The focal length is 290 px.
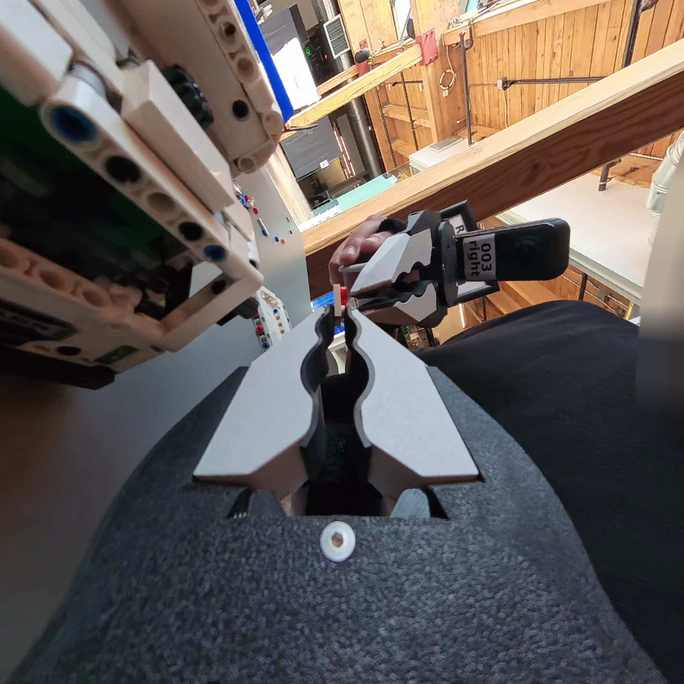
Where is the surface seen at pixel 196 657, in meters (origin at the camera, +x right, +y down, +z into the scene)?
(-0.019, 0.042, 0.038)

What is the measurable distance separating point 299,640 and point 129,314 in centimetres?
8.0

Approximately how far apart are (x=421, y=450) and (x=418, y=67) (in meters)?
6.95

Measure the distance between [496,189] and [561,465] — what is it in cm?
87.0

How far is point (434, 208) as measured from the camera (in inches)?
33.79

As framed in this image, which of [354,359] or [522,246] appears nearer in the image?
[354,359]

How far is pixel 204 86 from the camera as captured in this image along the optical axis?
0.289 feet

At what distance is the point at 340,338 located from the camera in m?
2.94

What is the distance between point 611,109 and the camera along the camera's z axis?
2.468ft

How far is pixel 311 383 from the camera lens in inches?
3.71

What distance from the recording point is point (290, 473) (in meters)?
0.07

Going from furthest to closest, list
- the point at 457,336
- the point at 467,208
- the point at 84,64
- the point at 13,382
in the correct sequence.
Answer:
the point at 467,208, the point at 457,336, the point at 13,382, the point at 84,64

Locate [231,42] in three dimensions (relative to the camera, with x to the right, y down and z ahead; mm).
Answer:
(-32, -86, 83)

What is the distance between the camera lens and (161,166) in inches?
2.32

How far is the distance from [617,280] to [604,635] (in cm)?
270.6

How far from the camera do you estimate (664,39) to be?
6.741 ft

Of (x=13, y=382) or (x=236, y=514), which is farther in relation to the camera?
(x=13, y=382)
